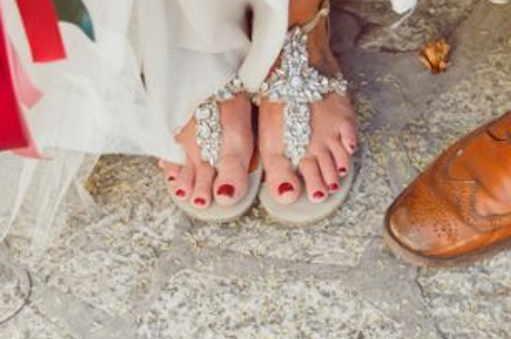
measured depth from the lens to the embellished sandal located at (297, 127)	67 in
